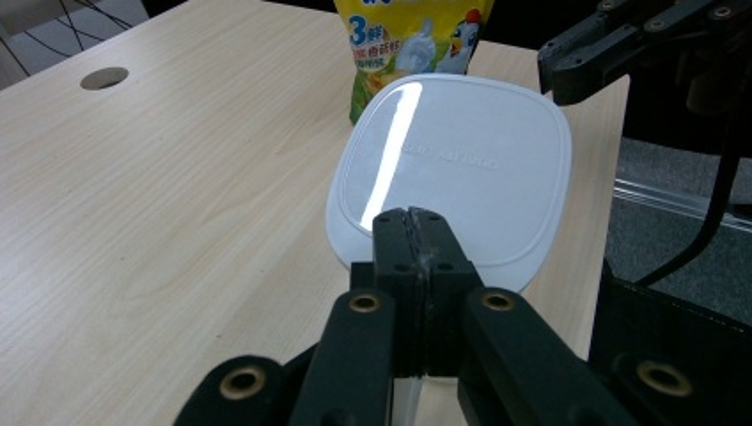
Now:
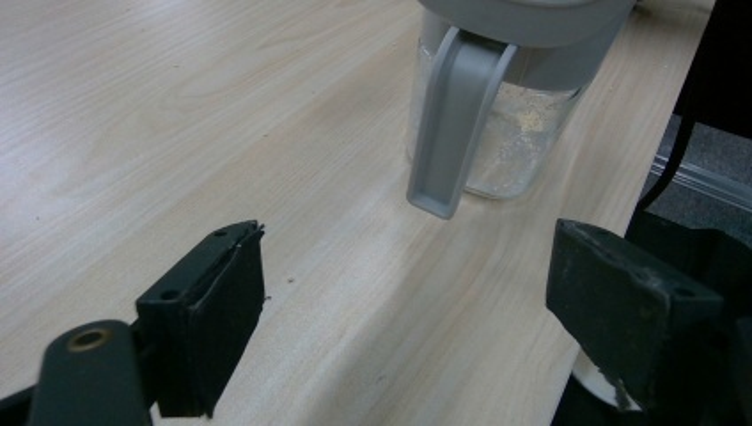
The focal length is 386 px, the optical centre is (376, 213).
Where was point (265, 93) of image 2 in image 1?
[214, 278]
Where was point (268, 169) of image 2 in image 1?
hidden
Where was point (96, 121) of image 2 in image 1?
[41, 348]
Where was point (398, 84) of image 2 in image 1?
hidden
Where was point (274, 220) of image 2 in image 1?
out of view
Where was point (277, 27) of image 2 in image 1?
[220, 189]
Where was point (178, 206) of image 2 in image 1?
out of view
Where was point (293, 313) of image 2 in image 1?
out of view
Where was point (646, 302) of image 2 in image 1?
on the gripper
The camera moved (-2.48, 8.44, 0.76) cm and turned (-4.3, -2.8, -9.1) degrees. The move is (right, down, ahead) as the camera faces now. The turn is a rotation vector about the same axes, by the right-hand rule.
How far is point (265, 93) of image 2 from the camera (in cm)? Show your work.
Same point in image 1: (214, 278)
Lens distortion: small
With the camera's turn undone = (214, 278) rotated by (4.3, 2.8, 9.1) degrees = (231, 224)
Disparity in y = 224 - 93 = 131 px
Pixels from centre = 224 - 213 = 11 px
Depth = (focal length * move down - pixels from centre * move ahead) / disparity = (386 * 8.44 - 11 * 0.76) / 131 = (3257.84 - 8.36) / 131 = 3249.48 / 131 = 24.8 cm
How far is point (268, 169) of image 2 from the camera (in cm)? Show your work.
Same point in image 1: hidden, so can't triangulate
Depth ~ 20.9 cm
